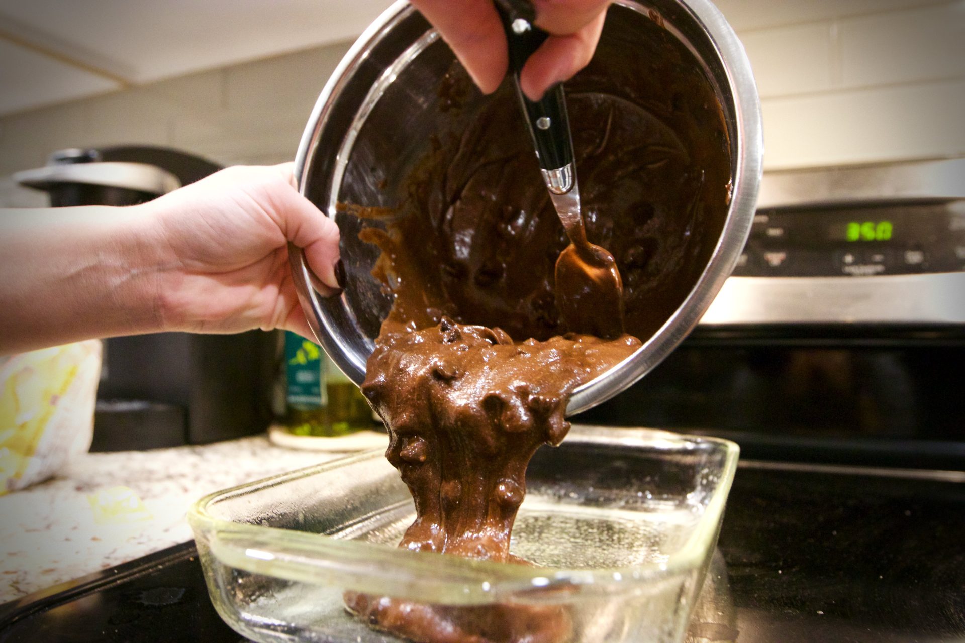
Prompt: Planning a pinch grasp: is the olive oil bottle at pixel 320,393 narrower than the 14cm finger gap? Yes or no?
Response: yes

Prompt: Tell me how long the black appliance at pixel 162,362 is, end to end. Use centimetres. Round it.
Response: 29

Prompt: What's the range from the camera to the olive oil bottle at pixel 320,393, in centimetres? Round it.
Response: 86

